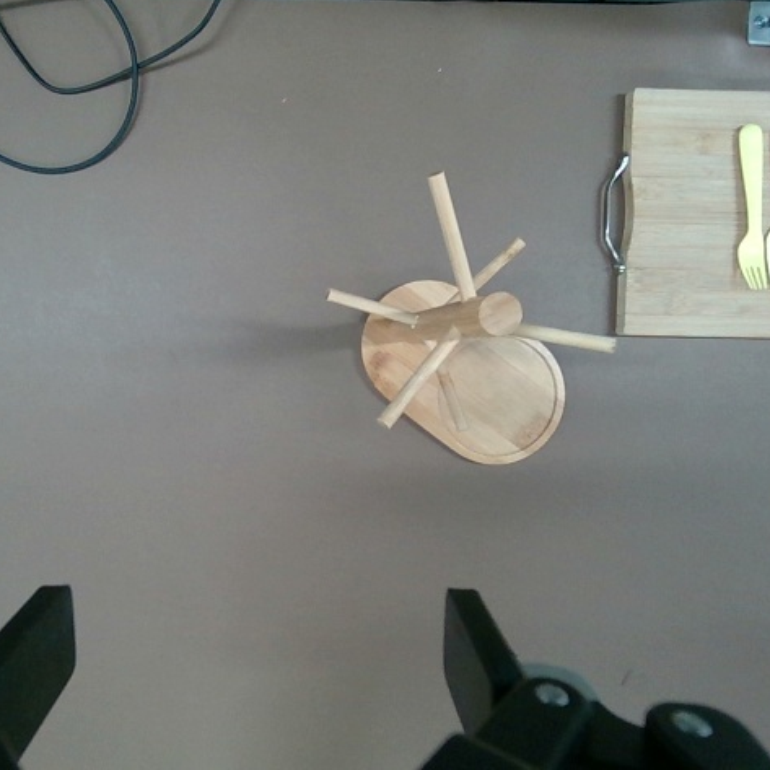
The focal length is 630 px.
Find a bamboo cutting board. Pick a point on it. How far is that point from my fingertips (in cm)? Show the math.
Where the fingertips would meet: pixel (258, 624), depth ≈ 16.4 cm
Bamboo cutting board: pixel (681, 285), depth ≈ 61.8 cm
Ahead = object depth − fingertip depth = 61.8 − 16.4 = 45.4 cm
Right of the fingertips ≈ 38.8 cm
Down from the fingertips ≈ -16.2 cm
Total distance = √(ahead² + right² + down²) = √(45.4² + 38.8² + (-16.2)²) = 61.9 cm
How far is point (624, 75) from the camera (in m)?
0.621
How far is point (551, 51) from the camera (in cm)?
61.8
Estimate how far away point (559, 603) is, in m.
0.649
